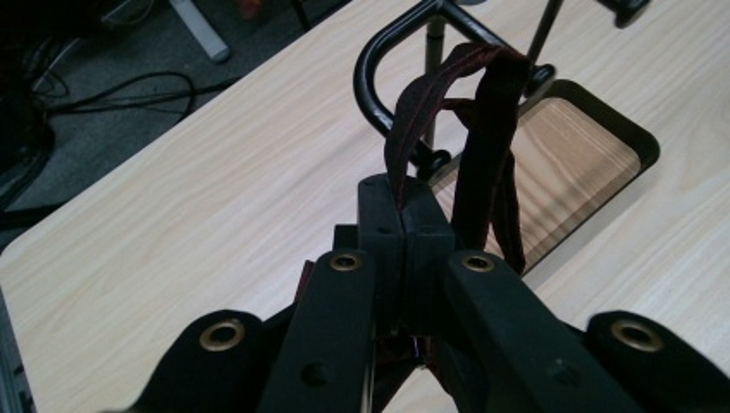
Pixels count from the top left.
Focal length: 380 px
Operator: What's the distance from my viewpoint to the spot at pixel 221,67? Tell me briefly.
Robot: The distance from the camera to the spot at pixel 221,67 is 131.9 centimeters.
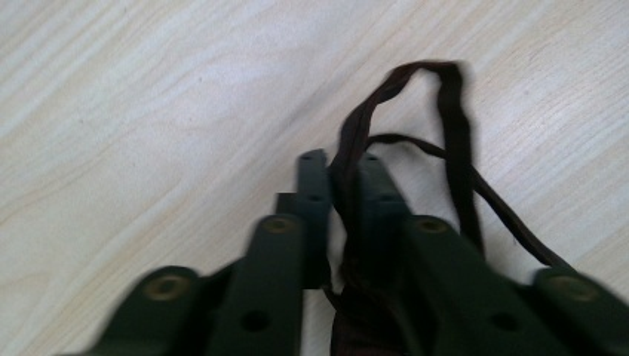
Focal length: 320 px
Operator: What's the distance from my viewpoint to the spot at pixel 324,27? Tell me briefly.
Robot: The distance from the camera to the spot at pixel 324,27 is 12.2 centimeters.
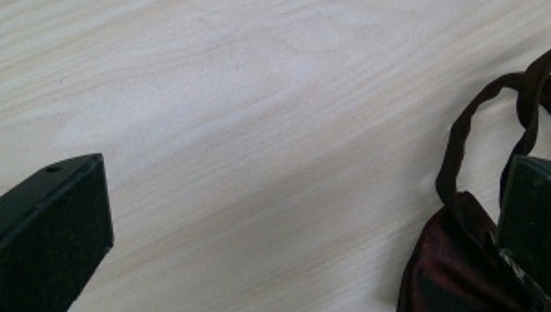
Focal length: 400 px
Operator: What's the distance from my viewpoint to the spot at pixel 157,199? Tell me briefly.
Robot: The distance from the camera to the spot at pixel 157,199 is 16.2 centimeters.
